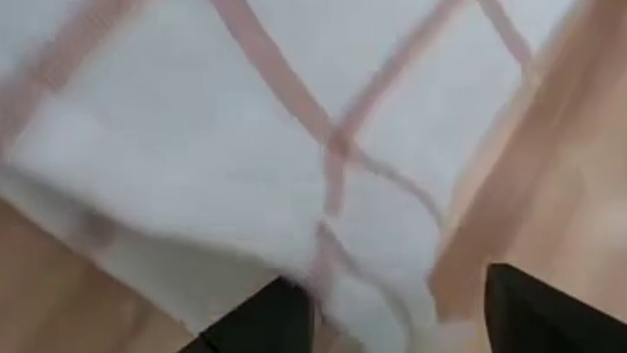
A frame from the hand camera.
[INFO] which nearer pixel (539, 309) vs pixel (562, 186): Pixel (539, 309)
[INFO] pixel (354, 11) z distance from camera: 142 millimeters
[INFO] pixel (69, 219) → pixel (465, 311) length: 139 millimeters
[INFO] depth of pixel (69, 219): 108 millimeters
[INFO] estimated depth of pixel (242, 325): 78 millimeters
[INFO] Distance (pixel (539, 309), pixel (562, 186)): 165 millimeters
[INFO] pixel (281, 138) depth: 133 millimeters
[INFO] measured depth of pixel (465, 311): 197 millimeters
